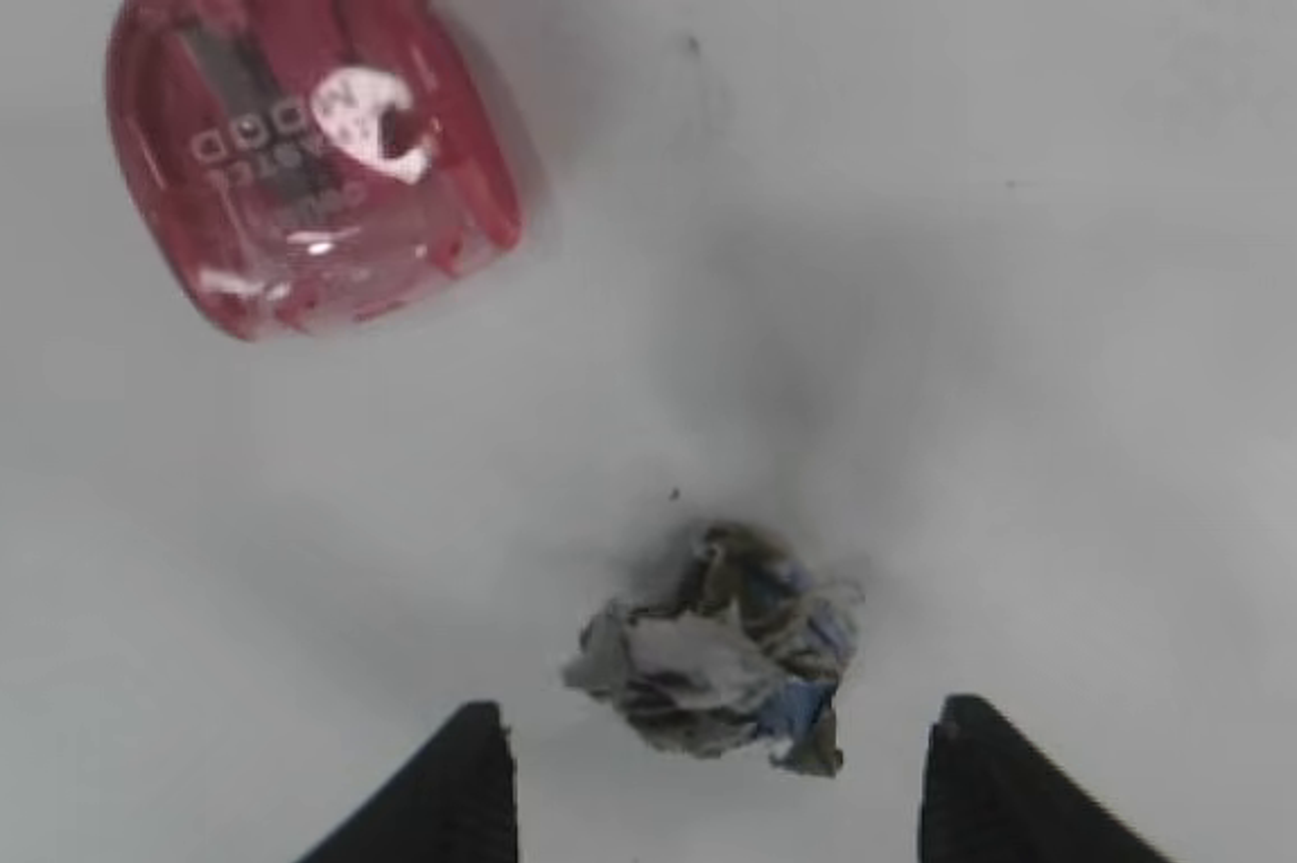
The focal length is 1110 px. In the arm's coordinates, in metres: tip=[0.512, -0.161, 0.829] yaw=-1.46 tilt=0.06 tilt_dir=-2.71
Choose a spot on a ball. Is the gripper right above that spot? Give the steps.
Ball: pixel (717, 660)
Spot straight below the gripper: (711, 681)
Error right in the image ~ 0.000 m
Error up in the image ~ 0.004 m
Image right, in the arm's axes = (cos(yaw), sin(yaw)) = (cos(-1.46), sin(-1.46)) = (0.111, -0.994)
Image up, in the arm's axes = (-sin(yaw), cos(yaw)) = (0.994, 0.111)
Move = error right * image right + error up * image up = 0.000 * (0.111, -0.994) + 0.004 * (0.994, 0.111) = (0.004, 0.000) m
Goal = tip + move = (0.512, -0.161) + (0.004, 0.000) = (0.516, -0.161) m
Length of the move = sqrt(0.004**2 + 0.000**2) = 0.004 m
Lined up (within 0.02 m)? 0.004 < 0.02, so yes
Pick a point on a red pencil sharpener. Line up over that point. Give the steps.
Red pencil sharpener: pixel (317, 159)
Spot straight below the gripper: (711, 681)
Error right in the image ~ -0.041 m
Error up in the image ~ 0.055 m
Image right, in the arm's axes = (cos(yaw), sin(yaw)) = (cos(-1.46), sin(-1.46)) = (0.111, -0.994)
Image up, in the arm's axes = (-sin(yaw), cos(yaw)) = (0.994, 0.111)
Move = error right * image right + error up * image up = -0.041 * (0.111, -0.994) + 0.055 * (0.994, 0.111) = (0.050, 0.047) m
Goal = tip + move = (0.512, -0.161) + (0.050, 0.047) = (0.562, -0.114) m
Length of the move = sqrt(0.050**2 + 0.047**2) = 0.069 m
Lined up to begin with (within 0.02 m)? 0.069 >= 0.02, so no
